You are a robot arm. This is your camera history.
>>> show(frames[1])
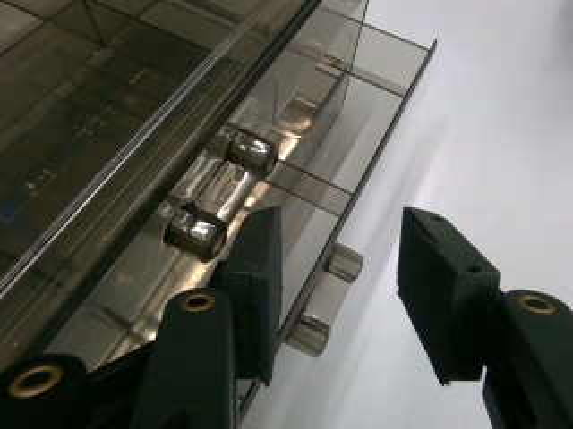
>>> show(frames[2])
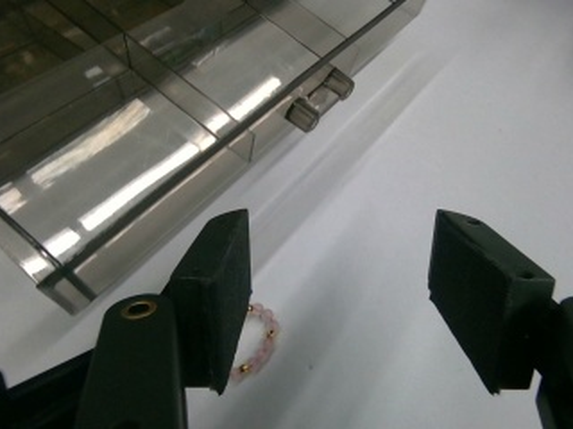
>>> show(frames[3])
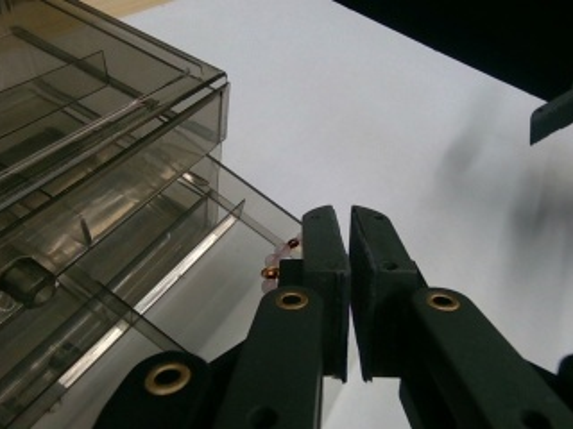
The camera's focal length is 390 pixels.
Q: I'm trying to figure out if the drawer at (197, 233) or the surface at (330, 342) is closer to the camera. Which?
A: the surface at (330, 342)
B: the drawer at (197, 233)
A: A
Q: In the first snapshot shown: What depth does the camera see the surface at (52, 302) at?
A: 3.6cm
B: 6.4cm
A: B
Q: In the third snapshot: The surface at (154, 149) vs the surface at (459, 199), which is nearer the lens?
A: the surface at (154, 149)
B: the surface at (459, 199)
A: A
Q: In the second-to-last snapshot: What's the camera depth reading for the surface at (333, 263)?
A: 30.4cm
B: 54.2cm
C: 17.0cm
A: C
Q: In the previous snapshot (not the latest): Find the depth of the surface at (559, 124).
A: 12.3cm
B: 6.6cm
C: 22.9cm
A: C
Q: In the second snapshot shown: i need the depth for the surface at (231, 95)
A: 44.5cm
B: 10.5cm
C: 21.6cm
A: C
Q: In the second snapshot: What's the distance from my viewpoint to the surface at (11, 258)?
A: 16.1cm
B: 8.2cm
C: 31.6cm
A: A
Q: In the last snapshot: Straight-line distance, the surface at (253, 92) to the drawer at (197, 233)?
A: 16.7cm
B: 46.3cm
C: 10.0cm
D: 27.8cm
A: A
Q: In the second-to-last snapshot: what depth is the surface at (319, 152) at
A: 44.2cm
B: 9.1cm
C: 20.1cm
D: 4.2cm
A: C
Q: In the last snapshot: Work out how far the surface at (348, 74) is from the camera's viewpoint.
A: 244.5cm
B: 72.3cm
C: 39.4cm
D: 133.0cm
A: C
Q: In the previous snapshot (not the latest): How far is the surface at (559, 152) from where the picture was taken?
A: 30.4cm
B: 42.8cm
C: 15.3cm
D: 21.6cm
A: D
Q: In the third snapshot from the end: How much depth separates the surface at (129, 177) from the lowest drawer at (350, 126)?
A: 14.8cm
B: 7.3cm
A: A
